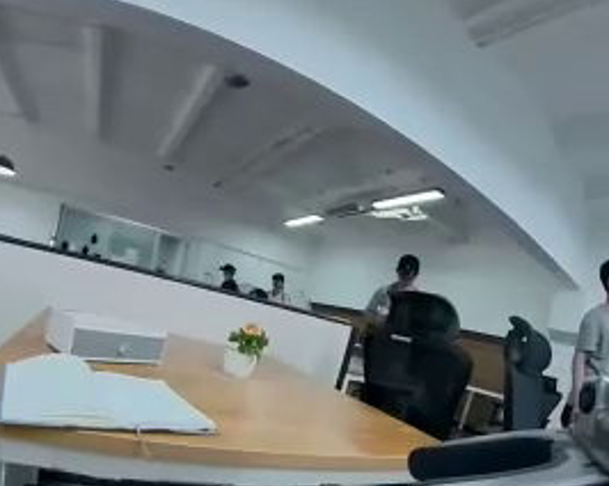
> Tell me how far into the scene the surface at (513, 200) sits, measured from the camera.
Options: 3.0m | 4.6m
3.0m
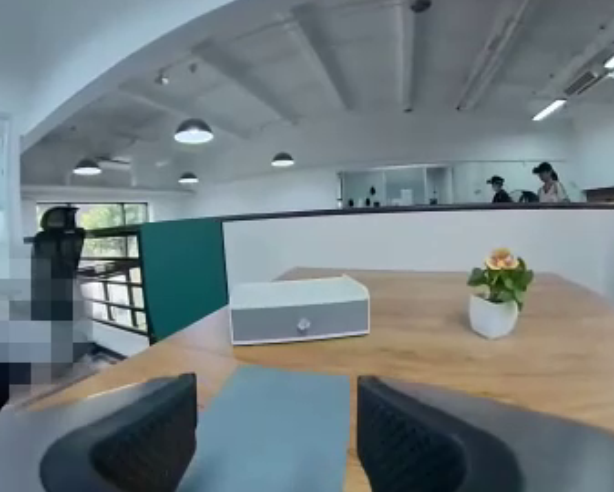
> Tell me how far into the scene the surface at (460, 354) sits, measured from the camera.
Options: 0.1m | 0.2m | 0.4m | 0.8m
0.4m
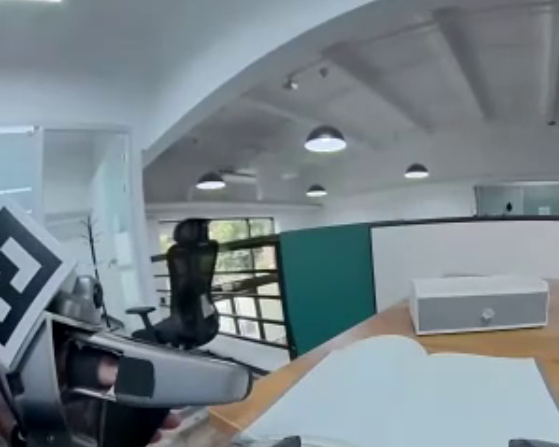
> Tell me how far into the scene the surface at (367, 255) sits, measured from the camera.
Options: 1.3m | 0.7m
1.3m
